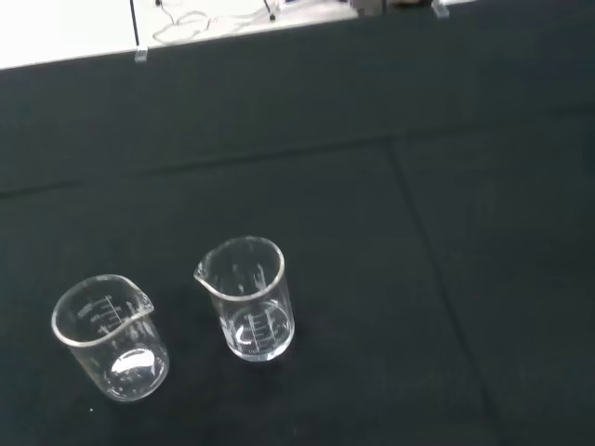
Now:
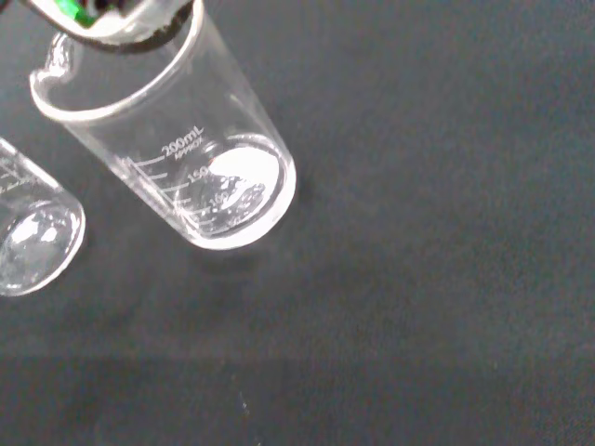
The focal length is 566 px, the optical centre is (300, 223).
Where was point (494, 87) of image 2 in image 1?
[374, 280]
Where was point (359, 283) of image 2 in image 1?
[334, 370]
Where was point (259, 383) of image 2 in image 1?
[298, 420]
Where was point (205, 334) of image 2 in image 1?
[263, 403]
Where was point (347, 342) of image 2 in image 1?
[335, 396]
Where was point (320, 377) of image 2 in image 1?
[327, 412]
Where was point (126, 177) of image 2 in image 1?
[237, 326]
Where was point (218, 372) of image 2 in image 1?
[275, 419]
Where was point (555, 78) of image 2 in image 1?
[398, 276]
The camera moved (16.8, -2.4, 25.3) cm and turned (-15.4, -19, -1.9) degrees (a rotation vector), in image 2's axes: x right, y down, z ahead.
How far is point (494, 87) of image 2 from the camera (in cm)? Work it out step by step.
Same point in image 1: (374, 280)
Lens distortion: small
Without the rotation = (374, 280) rotated by (15.4, 19, 1.9) degrees = (585, 129)
Parallax in x = 585 - 494 = 91 px
Pixels from centre = 585 - 300 = 285 px
Depth = (focal length * move right - pixels from centre * move ahead) / parallax = (566 * 16.8 - 285 * 25.3) / 91 = (9508.8 - 7210.5) / 91 = 2298.3 / 91 = 25.3 cm
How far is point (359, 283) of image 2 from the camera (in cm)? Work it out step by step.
Same point in image 1: (334, 370)
Lens distortion: small
Without the rotation = (334, 370) rotated by (15.4, 19, 1.9) degrees = (527, 223)
Parallax in x = 527 - 359 = 168 px
Pixels from centre = 527 - 300 = 227 px
Depth = (focal length * move right - pixels from centre * move ahead) / parallax = (566 * 16.8 - 227 * 25.3) / 168 = (9508.8 - 5743.1) / 168 = 3765.7 / 168 = 22.4 cm
